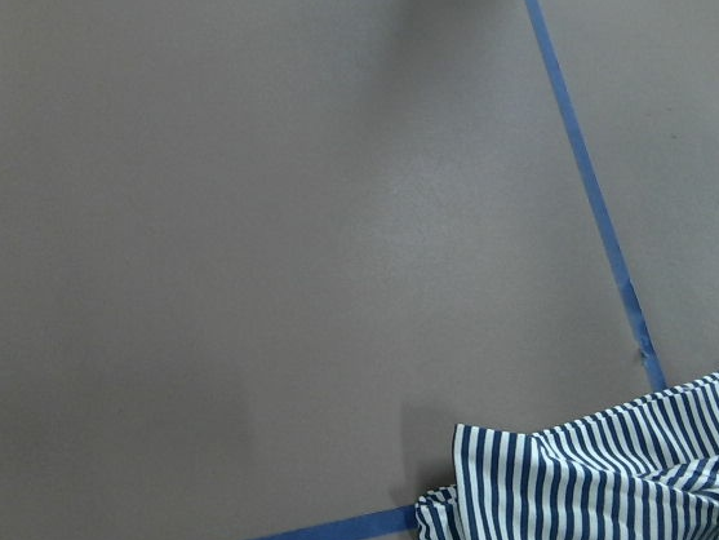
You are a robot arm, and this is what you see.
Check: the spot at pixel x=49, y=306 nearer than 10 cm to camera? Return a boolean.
False

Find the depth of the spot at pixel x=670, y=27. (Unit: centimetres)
41.6 cm

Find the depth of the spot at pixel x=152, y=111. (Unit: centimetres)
30.5 cm

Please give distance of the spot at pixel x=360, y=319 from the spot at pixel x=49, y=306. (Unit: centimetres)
13.7 cm

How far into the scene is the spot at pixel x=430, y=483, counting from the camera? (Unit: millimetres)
271 mm

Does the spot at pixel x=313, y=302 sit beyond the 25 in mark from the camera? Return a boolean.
False

